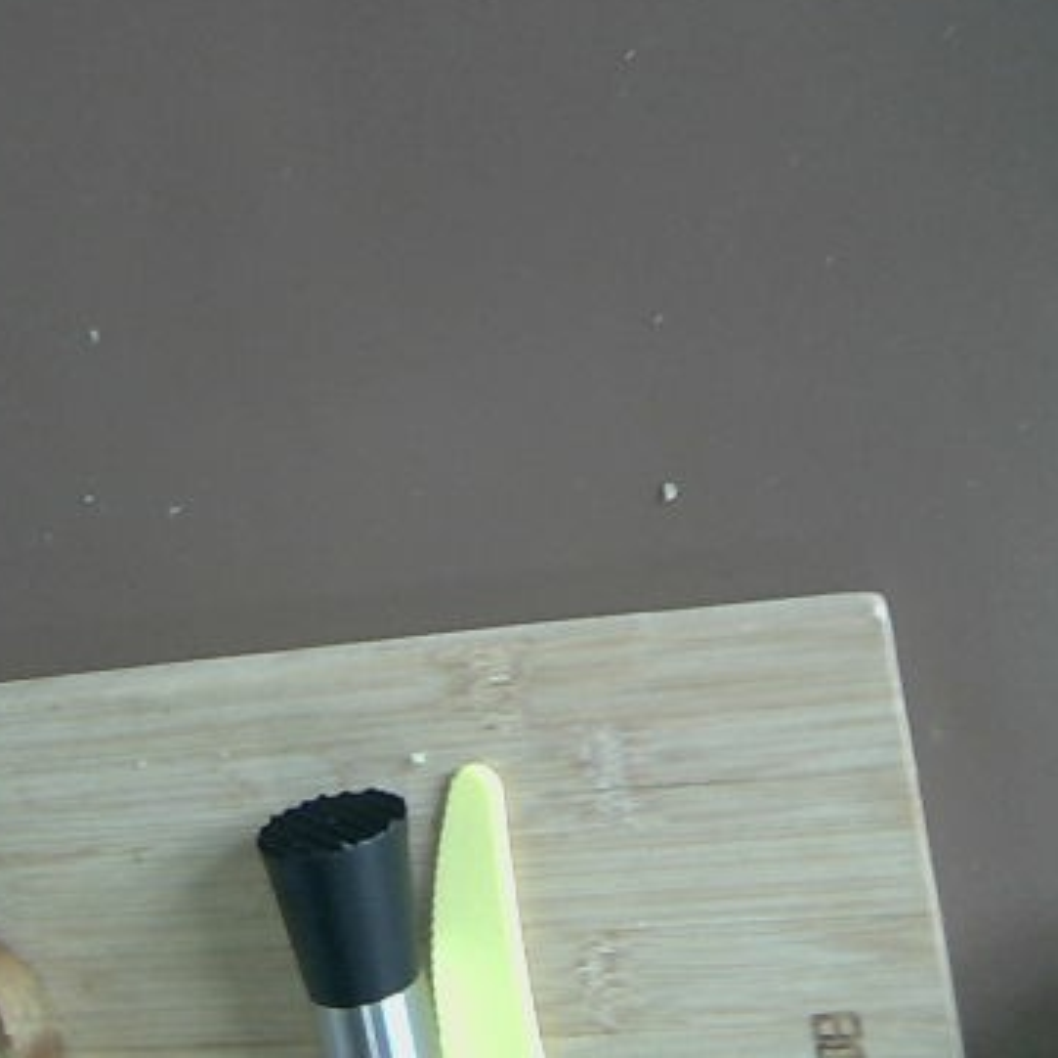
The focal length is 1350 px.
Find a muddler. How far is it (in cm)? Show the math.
Position in the image: (338, 871)
Endpoints: (288, 934), (417, 921)
Span in pixels = sqrt((417 - 288)^2 + (934 - 921)^2) = 130 px
True span: about 2.6 cm
Distance = focal length * true span / span in pixels = 1350 * 2.6 / 130 = 27.0 cm
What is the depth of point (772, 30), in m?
0.285
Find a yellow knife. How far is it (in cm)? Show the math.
Position in the image: (473, 915)
Endpoints: (430, 922), (517, 909)
Span in pixels = sqrt((517 - 430)^2 + (922 - 909)^2) = 88 px
True span: about 1.9 cm
Distance = focal length * true span / span in pixels = 1350 * 1.9 / 88 = 29.1 cm
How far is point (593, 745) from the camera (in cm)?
28.8
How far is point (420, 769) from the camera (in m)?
0.294
